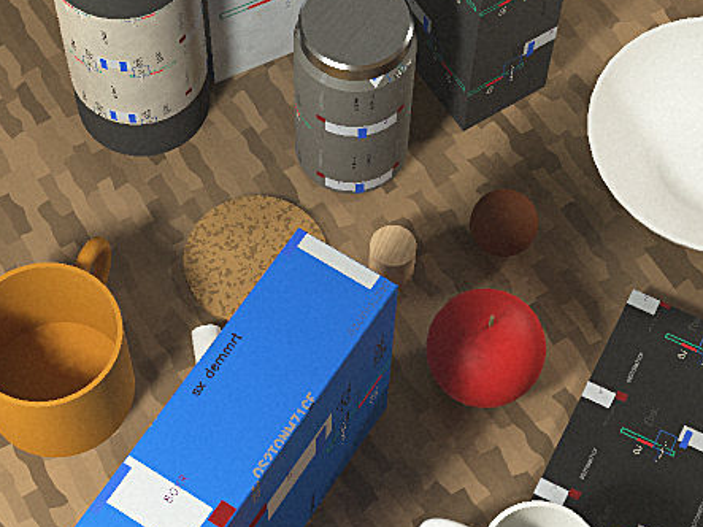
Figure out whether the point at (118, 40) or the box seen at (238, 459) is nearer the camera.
the box seen at (238, 459)
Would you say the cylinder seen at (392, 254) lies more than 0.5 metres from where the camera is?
yes
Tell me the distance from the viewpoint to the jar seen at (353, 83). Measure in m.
~1.057 metres
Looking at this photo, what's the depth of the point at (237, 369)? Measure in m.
~0.932 metres
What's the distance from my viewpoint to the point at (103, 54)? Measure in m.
~1.081 metres
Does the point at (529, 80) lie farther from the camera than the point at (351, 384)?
yes
